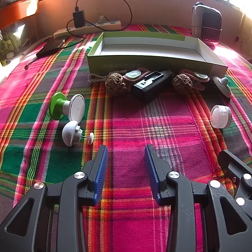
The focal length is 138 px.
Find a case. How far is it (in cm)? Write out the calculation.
Position in the image: (149, 87)
Opposite edges: (145, 77), (159, 92)
Apparent size = sqrt((159 - 145)^2 + (92 - 77)^2) = 21 px
Real size: about 2.7 cm
Distance = focal length * real size / apparent size = 138 * 2.7 / 21 = 17.7 cm
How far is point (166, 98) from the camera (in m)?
0.178
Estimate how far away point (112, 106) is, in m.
0.170
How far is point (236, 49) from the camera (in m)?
0.542
